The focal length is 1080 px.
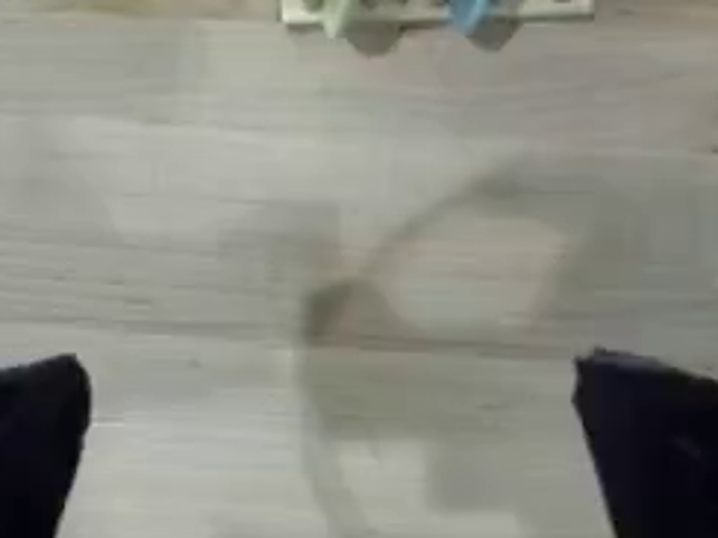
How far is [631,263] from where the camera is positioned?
45.6cm

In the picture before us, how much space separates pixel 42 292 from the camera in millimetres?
467

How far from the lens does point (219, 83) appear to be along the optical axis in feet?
1.520

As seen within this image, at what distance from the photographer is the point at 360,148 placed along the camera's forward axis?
461 mm

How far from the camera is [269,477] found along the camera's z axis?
1.521 feet

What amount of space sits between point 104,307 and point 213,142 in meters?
0.086

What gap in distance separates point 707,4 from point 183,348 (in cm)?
26.3

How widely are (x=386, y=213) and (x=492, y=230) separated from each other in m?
0.045

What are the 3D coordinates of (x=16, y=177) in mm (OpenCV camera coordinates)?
(-150, -40, 468)

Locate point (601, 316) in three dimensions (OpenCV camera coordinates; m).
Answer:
(0.102, 0.020, 0.457)

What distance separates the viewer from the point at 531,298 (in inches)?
18.04

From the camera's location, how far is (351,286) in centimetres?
46.2

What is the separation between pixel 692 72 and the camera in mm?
454

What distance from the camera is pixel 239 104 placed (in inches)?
18.22

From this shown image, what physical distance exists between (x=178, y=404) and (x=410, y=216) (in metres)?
0.130

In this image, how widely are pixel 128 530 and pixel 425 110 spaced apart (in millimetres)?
224

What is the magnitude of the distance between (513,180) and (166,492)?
20.1 cm

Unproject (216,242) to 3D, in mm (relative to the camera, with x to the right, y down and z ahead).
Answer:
(-62, -11, 464)
